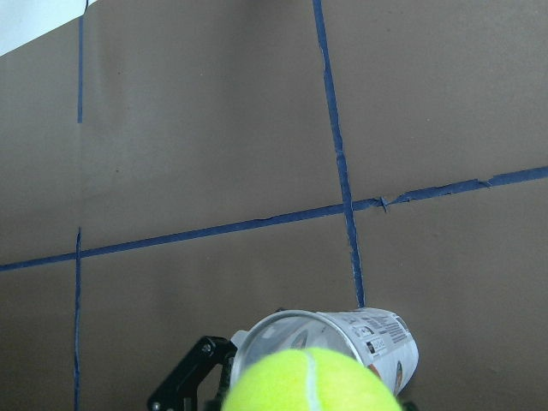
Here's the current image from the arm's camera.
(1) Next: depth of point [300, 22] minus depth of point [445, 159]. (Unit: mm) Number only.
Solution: 94
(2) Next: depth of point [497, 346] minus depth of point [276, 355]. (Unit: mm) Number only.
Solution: 191
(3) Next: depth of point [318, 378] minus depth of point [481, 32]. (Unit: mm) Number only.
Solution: -263
